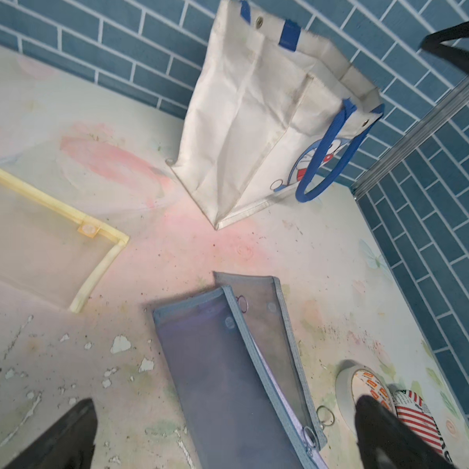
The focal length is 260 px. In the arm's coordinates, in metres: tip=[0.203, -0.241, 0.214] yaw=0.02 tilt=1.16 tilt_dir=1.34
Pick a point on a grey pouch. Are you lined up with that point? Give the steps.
Grey pouch: at (243, 432)
Where the gripper would land if lowered straight down: (113, 434)
Error right in the picture ≈ 0.141 m
Error up in the picture ≈ 0.005 m
Picture right, in the arm's axes = (cos(yaw), sin(yaw)) = (cos(0.02), sin(0.02)) = (1.000, 0.020)
Picture up, in the arm's axes = (-sin(yaw), cos(yaw)) = (-0.020, 1.000)
Move = error right · picture right + error up · picture up = 0.141 · (1.000, 0.020) + 0.005 · (-0.020, 1.000) = (0.141, 0.008) m
Goal = tip + move = (0.203, -0.241) + (0.141, 0.008) = (0.344, -0.233) m
Length of the move = √(0.141² + 0.008²) = 0.141 m
Lined up (within 0.02 m)? 0.141 ≥ 0.02, so no
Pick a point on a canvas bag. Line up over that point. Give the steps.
Canvas bag: at (285, 104)
Where the gripper would land if lowered straight down: (113, 434)
Error right in the picture ≈ 0.090 m
Error up in the picture ≈ 0.307 m
Picture right, in the arm's axes = (cos(yaw), sin(yaw)) = (cos(0.02), sin(0.02)) = (1.000, 0.020)
Picture up, in the arm's axes = (-sin(yaw), cos(yaw)) = (-0.020, 1.000)
Move = error right · picture right + error up · picture up = 0.090 · (1.000, 0.020) + 0.307 · (-0.020, 1.000) = (0.084, 0.309) m
Goal = tip + move = (0.203, -0.241) + (0.084, 0.309) = (0.287, 0.068) m
Length of the move = √(0.084² + 0.309²) = 0.320 m
Already lined up (within 0.02 m)? 0.320 ≥ 0.02, so no
